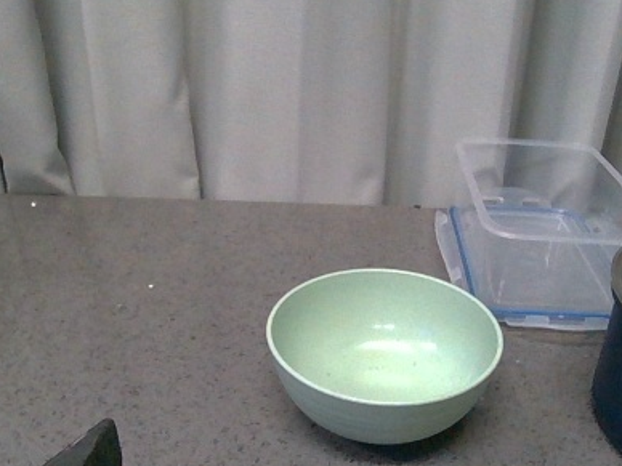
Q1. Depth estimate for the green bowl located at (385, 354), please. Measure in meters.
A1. 0.418 m

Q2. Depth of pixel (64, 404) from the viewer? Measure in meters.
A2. 0.393 m

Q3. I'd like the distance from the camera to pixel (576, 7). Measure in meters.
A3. 0.601 m

